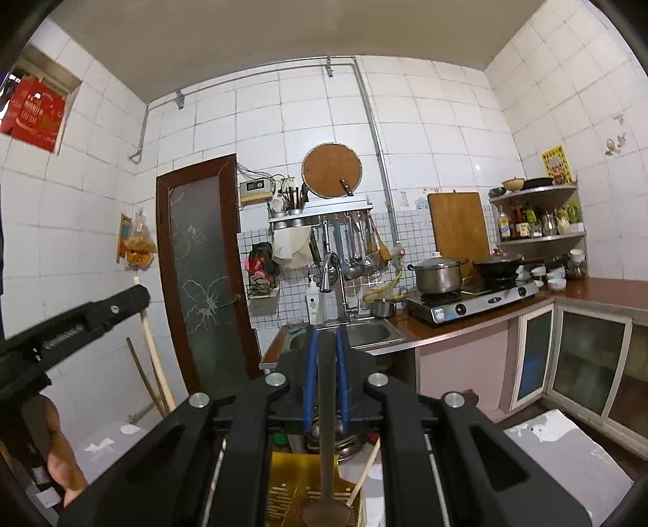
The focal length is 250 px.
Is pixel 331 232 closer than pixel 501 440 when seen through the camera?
No

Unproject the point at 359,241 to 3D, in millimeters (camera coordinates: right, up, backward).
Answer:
(197, 144, -1418)

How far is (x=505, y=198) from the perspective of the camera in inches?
53.05

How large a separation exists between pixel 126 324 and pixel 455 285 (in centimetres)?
198.4

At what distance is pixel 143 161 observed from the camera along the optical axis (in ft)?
4.71

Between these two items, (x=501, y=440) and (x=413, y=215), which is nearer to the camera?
(x=501, y=440)

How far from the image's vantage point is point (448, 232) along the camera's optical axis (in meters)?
1.45

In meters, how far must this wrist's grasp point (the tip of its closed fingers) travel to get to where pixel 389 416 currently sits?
0.07

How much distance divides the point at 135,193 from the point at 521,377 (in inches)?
110.01

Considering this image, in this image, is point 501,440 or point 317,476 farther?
point 317,476

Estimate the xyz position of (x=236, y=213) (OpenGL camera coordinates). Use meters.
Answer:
(-0.547, 0.324, -1.458)

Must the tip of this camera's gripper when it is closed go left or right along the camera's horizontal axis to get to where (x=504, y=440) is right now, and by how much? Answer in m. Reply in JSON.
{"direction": "right", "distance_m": 0.047}

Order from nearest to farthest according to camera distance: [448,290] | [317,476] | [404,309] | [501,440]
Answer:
[501,440] < [317,476] < [448,290] < [404,309]

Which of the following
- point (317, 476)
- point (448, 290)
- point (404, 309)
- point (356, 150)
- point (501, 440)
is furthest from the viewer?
point (356, 150)

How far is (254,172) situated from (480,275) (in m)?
1.49

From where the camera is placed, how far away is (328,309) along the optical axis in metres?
1.45

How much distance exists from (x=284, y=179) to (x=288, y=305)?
75.6 cm

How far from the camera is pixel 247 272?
4.786ft

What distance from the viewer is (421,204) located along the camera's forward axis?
1.48 meters

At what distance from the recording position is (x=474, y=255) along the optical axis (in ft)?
4.76

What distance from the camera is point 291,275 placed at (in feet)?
4.79

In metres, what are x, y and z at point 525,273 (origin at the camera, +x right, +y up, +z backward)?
(1.406, -0.054, -1.338)

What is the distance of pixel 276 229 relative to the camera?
135.9 centimetres

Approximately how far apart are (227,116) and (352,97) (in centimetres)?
90.6

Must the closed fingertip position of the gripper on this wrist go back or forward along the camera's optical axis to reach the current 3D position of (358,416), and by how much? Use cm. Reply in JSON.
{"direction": "back", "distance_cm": 6.7}

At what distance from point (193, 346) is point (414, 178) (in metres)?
1.86

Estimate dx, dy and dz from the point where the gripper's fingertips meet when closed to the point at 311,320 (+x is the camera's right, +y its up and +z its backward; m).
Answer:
(-0.077, -0.274, -1.277)
